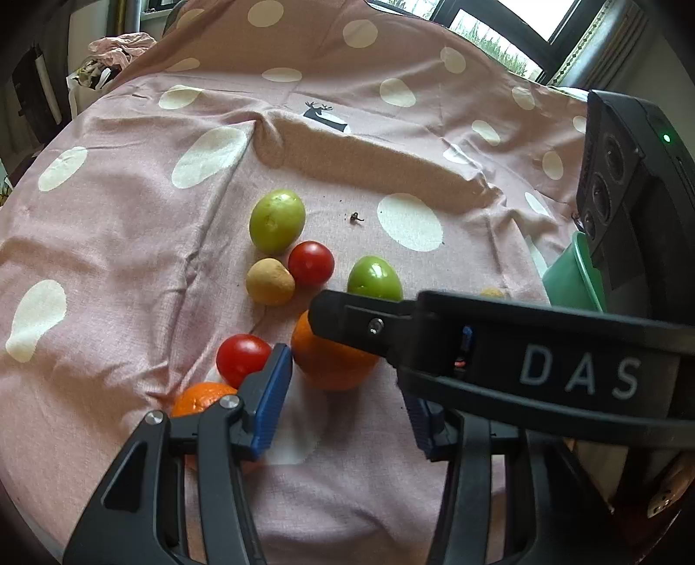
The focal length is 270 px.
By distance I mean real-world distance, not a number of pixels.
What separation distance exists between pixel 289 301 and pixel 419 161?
192 millimetres

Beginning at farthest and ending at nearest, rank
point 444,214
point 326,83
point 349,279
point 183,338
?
point 326,83 → point 444,214 → point 349,279 → point 183,338

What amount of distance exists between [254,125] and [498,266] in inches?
10.27

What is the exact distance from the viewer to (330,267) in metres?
0.16

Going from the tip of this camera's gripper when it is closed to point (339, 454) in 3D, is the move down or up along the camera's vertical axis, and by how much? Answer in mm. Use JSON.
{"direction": "down", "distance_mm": 54}

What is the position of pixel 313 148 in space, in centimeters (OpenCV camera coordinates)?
(-3.1, -12.2, 21.7)

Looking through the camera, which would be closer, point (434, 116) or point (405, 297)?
point (405, 297)

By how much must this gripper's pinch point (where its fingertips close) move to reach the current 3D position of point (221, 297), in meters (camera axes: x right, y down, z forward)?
(-0.073, -0.027, 0.012)

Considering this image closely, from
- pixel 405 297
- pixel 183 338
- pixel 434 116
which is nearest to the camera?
pixel 183 338

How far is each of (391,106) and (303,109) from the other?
156mm

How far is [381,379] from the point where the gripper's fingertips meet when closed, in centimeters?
3.5

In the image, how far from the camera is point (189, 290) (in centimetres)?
11.7

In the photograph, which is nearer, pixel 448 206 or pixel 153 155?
pixel 153 155

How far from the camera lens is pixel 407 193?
0.25 metres

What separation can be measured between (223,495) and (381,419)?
11.1cm

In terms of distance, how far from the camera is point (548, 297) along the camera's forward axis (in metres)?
0.20

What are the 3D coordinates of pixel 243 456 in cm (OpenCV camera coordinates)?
(-3.1, 5.1, 6.3)

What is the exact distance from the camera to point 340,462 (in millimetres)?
115

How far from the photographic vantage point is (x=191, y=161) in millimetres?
172

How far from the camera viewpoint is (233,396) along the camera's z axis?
7.8 cm

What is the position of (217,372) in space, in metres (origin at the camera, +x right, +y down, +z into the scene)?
(-0.068, 0.046, 0.122)

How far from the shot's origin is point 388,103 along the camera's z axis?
356mm

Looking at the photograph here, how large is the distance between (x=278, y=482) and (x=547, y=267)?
0.38 metres

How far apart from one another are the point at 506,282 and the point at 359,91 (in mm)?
356

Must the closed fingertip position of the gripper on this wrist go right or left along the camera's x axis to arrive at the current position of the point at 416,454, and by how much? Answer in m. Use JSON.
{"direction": "right", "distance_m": 0.040}

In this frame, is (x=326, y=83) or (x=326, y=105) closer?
(x=326, y=105)

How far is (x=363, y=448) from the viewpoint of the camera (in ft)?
0.41
